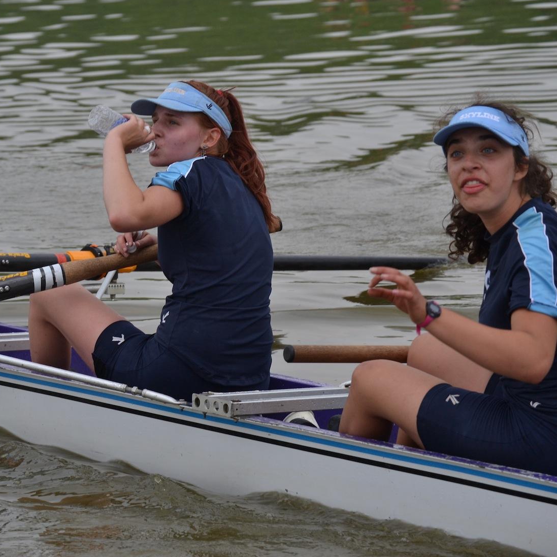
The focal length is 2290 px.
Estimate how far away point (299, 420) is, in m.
9.477
